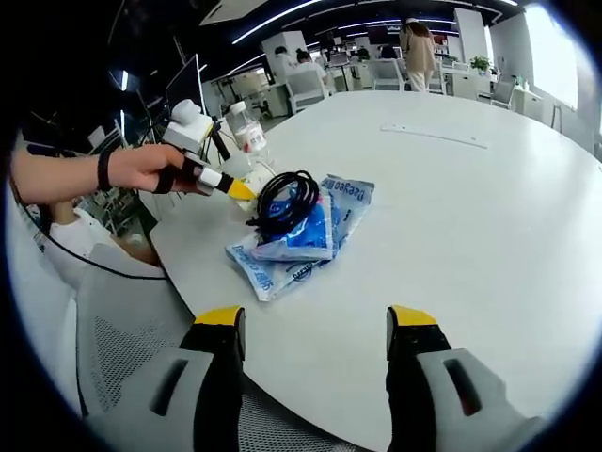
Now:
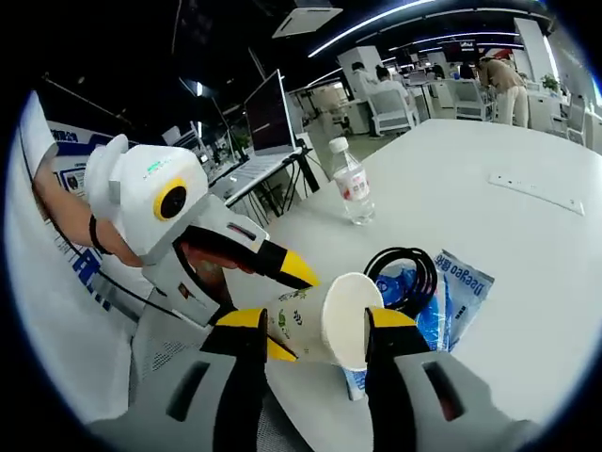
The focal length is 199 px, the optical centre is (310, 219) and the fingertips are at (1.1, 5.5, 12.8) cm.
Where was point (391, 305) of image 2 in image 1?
[278, 216]
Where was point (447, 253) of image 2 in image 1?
[331, 176]
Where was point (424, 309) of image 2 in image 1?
[310, 215]
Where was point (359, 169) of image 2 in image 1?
[256, 125]
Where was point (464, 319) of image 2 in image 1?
[351, 220]
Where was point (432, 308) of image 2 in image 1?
[317, 214]
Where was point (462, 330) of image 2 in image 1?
[350, 228]
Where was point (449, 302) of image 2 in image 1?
[335, 210]
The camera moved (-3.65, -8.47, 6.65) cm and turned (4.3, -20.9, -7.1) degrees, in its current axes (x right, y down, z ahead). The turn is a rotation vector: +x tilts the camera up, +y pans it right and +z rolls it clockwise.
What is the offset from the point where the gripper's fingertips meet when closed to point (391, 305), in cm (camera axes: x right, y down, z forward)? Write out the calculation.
In image 1: (278, 216)
Lens distortion: too large to triangulate
Estimated depth ≈ 20.5 cm
Right of the camera ≈ 9.6 cm
Down from the camera ≈ 10.2 cm
Offset = (right, down, depth) − fingertips = (9.6, 10.2, 20.5) − (1.1, 5.5, 12.8) = (8.5, 4.7, 7.7) cm
If I closed now, would that point be between the fingertips? no
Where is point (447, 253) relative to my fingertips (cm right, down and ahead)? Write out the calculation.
In image 1: (331, 176)
Lens distortion: too large to triangulate
Estimated depth ≈ 22.9 cm
Right of the camera ≈ 19.3 cm
Down from the camera ≈ 4.8 cm
Offset = (right, down, depth) − fingertips = (19.3, 4.8, 22.9) − (1.1, 5.5, 12.8) = (18.2, -0.7, 10.1) cm
If I closed now, would that point be between the fingertips? no
